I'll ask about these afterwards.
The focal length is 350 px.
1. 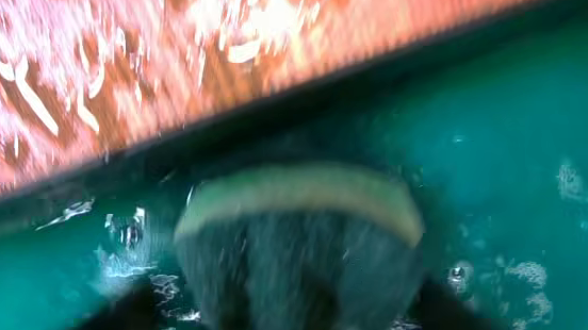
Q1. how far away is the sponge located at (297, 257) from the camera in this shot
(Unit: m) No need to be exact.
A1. 0.07

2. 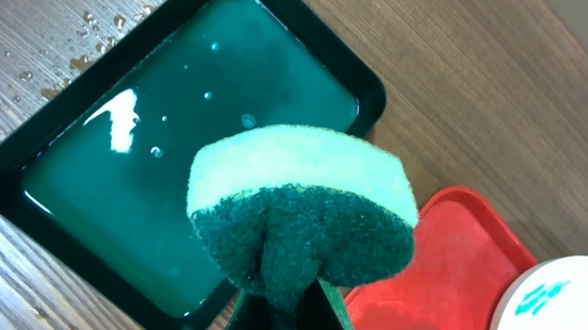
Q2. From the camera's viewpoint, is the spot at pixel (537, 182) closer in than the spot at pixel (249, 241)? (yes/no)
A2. no

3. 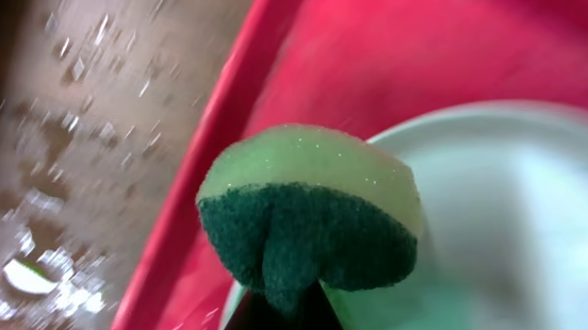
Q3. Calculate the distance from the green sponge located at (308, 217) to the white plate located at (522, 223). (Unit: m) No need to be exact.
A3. 0.11

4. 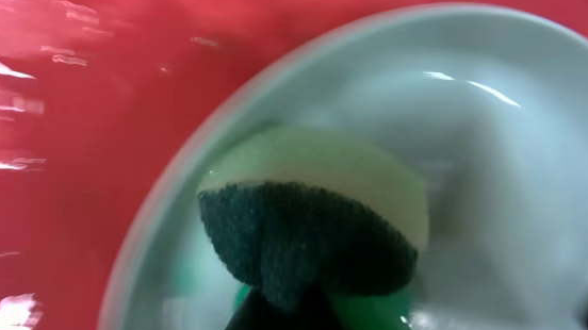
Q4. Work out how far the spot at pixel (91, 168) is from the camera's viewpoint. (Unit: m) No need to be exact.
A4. 0.09

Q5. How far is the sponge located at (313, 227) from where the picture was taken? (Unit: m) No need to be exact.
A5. 0.09

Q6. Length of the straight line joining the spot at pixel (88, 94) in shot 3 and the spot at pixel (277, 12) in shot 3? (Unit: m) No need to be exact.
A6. 0.08

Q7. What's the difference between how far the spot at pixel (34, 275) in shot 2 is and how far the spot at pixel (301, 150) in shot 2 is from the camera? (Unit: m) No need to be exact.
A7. 0.18

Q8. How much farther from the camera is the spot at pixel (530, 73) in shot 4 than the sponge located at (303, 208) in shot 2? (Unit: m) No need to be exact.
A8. 0.05

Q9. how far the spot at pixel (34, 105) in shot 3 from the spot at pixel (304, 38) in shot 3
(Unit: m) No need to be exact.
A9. 0.10

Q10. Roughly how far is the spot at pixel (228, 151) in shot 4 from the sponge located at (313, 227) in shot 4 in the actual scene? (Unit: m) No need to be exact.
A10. 0.03

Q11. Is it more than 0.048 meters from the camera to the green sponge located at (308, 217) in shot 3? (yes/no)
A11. yes

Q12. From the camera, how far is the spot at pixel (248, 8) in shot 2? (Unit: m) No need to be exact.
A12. 0.32

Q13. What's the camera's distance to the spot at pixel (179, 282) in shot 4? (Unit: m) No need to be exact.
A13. 0.09

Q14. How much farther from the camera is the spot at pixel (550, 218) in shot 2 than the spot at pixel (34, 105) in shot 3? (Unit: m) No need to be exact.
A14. 0.27

